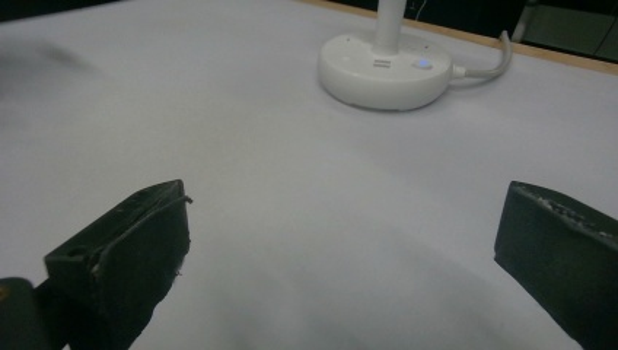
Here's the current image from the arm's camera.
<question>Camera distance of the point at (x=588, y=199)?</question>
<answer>18.9 centimetres.</answer>
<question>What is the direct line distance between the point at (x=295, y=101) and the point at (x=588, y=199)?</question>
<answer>21.5 centimetres.</answer>
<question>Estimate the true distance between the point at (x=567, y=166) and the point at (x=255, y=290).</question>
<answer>21.7 centimetres.</answer>
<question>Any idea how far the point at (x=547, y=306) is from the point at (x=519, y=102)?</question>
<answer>25.8 centimetres.</answer>
